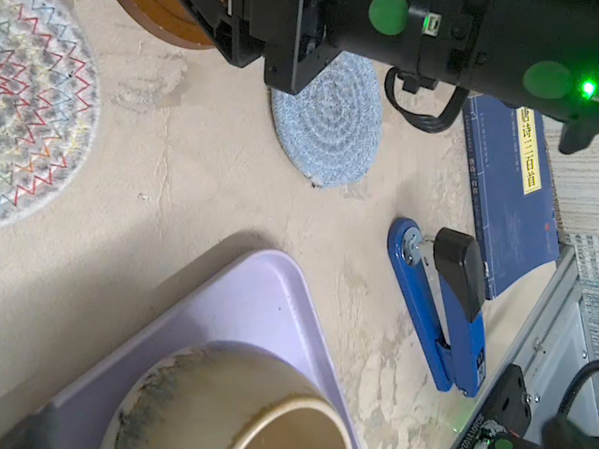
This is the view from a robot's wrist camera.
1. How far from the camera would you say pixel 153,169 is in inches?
9.7
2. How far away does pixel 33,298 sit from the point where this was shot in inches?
8.5
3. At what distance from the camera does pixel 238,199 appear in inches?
11.2
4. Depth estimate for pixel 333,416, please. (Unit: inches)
8.6
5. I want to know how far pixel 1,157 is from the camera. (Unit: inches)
7.8
